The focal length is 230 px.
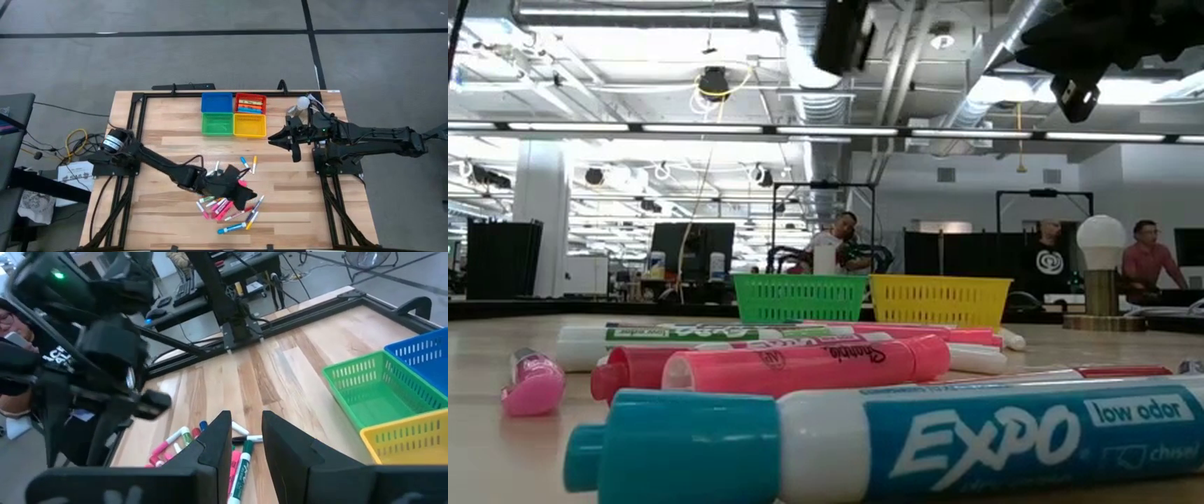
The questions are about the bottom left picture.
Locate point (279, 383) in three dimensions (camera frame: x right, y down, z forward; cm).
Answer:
(12.5, 0.8, 51.7)

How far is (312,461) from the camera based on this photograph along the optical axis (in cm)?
6.0

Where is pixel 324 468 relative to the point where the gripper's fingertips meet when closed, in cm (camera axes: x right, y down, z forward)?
(1.4, 0.3, -5.4)

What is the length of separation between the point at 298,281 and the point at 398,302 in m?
1.551

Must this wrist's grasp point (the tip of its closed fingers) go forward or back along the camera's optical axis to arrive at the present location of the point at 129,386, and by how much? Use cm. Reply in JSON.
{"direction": "forward", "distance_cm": 15.7}

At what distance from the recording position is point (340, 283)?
2.965 metres

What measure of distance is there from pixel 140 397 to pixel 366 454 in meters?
0.324

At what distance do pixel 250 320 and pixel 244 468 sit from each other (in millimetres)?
513

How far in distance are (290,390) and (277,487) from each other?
41.8cm

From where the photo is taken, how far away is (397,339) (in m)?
0.490

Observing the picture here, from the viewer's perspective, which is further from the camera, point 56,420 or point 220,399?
point 220,399

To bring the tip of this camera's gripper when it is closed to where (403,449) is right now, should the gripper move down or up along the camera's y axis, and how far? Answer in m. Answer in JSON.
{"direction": "down", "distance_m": 0.073}

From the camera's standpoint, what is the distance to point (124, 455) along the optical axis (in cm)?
51.0

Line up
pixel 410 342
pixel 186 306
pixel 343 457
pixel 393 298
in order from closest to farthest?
pixel 343 457
pixel 410 342
pixel 186 306
pixel 393 298

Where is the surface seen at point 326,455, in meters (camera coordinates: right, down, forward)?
(0.029, 0.021, 0.063)

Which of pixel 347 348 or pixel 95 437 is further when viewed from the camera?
pixel 347 348

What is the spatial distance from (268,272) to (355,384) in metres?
0.927

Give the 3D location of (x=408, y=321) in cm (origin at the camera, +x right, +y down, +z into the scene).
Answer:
(41.8, -13.2, 50.6)

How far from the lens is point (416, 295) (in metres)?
2.279

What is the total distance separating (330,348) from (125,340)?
48.1 centimetres

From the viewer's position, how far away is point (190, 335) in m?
1.022

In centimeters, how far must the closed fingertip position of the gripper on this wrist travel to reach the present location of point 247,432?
33.1

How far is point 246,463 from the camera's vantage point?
1.211 ft

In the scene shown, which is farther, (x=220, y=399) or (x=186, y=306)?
(x=186, y=306)

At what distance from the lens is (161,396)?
0.306 metres

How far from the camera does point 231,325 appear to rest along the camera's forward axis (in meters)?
0.706

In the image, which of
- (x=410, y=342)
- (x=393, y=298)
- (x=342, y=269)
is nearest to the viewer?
(x=410, y=342)
